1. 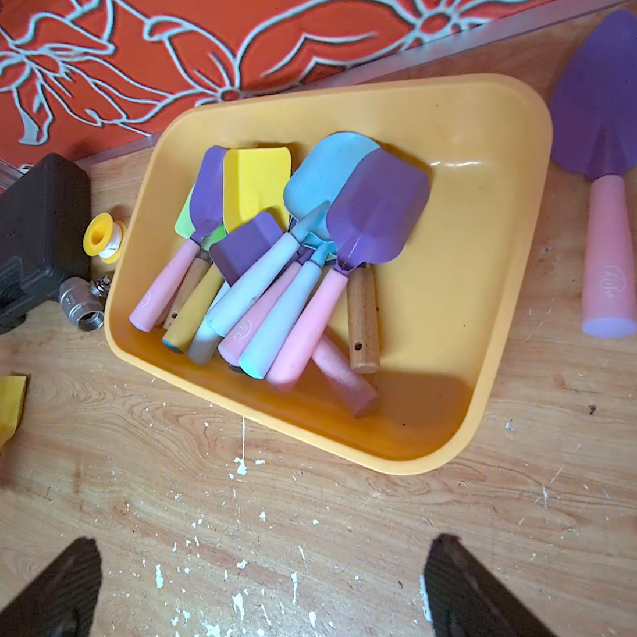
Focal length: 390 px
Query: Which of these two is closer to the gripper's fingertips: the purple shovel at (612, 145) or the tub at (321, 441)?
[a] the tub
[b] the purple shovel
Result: a
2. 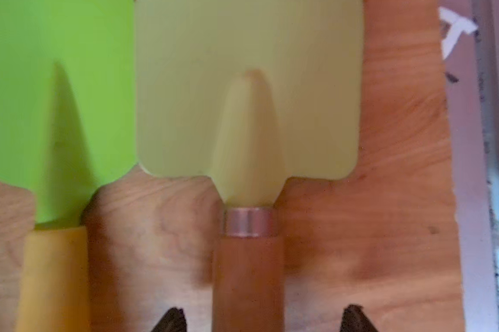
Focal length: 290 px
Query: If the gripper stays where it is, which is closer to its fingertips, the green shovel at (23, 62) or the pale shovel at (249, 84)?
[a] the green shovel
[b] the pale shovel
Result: b
